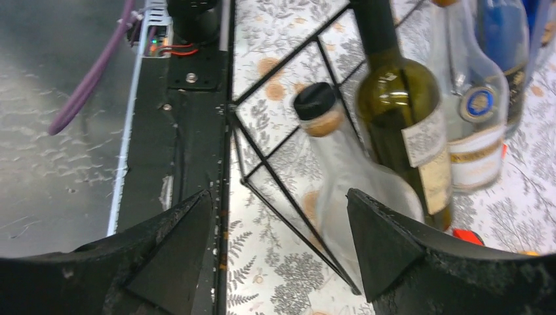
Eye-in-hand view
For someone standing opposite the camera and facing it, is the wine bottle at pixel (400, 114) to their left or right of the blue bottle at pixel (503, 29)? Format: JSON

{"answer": "right"}

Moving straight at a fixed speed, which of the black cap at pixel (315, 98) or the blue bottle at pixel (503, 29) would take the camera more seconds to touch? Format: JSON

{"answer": "the blue bottle"}

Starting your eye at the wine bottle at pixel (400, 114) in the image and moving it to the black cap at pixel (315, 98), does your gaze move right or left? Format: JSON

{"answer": "left"}

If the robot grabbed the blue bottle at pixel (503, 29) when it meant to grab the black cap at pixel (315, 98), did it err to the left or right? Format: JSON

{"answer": "right"}

